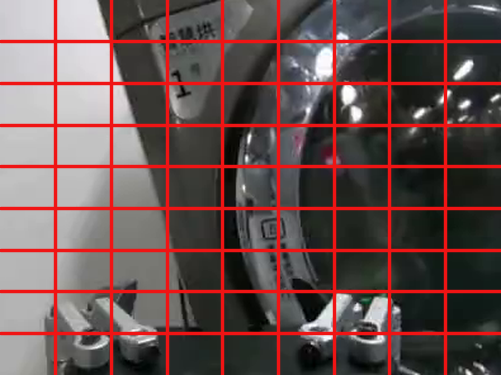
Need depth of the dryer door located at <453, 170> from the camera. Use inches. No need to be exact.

22 inches

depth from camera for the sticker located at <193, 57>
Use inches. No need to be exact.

19 inches

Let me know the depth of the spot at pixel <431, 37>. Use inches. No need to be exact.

21 inches

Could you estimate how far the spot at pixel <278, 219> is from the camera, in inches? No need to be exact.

18 inches

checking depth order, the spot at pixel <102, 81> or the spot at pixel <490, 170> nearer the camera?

the spot at pixel <490, 170>

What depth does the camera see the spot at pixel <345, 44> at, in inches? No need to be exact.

19 inches

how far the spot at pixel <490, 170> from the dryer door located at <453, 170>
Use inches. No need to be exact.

2 inches

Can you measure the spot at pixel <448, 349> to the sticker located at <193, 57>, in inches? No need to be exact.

18 inches

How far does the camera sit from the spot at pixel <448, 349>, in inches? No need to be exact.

21 inches

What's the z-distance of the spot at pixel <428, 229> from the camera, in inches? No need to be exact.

21 inches

